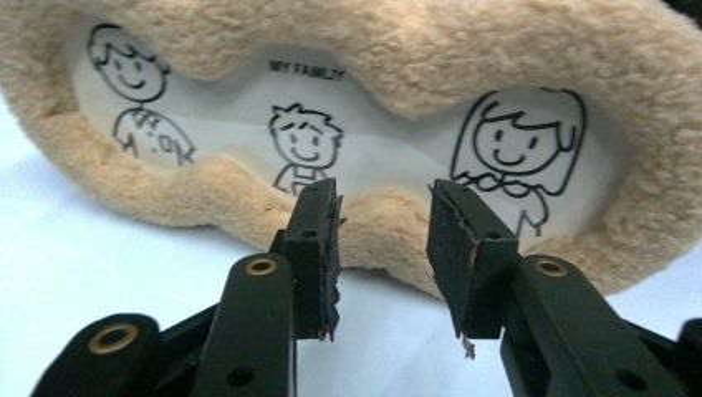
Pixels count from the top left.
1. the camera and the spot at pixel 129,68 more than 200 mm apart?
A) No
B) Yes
A
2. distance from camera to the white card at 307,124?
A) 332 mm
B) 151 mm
B
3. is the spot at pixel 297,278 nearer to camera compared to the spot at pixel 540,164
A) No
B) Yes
B
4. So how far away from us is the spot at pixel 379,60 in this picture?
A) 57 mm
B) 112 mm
B
